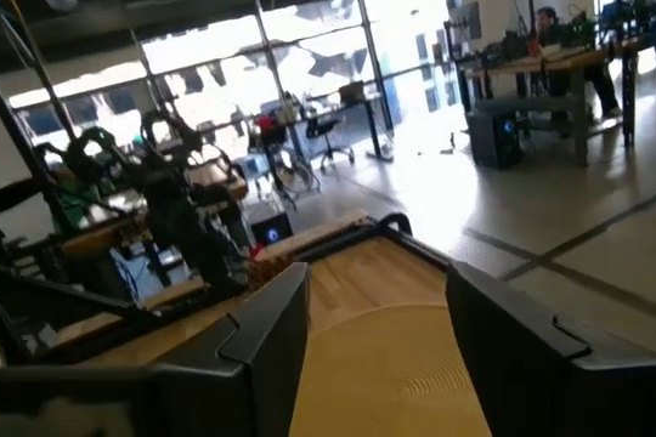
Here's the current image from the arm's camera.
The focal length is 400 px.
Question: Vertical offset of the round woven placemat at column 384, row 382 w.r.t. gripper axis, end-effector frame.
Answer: 31.5 cm down relative to the gripper axis.

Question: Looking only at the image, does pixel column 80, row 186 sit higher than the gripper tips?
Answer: Yes.

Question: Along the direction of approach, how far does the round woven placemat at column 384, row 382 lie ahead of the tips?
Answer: About 29.5 cm, forward only.

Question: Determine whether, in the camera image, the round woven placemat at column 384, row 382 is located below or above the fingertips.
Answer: The round woven placemat at column 384, row 382 appears below the fingertips in the camera image.

